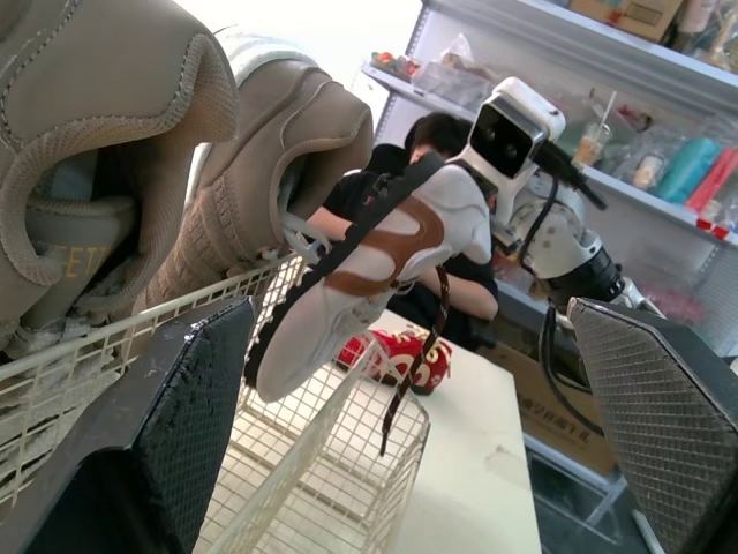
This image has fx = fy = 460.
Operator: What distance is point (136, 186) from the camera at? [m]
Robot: The distance from the camera to point (136, 186) is 0.159 meters.
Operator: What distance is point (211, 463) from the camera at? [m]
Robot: The distance from the camera to point (211, 463) is 0.077 meters.
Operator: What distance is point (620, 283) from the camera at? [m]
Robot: The distance from the camera to point (620, 283) is 0.385 meters.
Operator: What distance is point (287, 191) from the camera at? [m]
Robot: The distance from the camera to point (287, 191) is 0.269 meters.
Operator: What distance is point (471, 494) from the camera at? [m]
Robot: The distance from the camera to point (471, 494) is 0.465 meters.
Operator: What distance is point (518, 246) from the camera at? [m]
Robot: The distance from the camera to point (518, 246) is 0.361 meters.
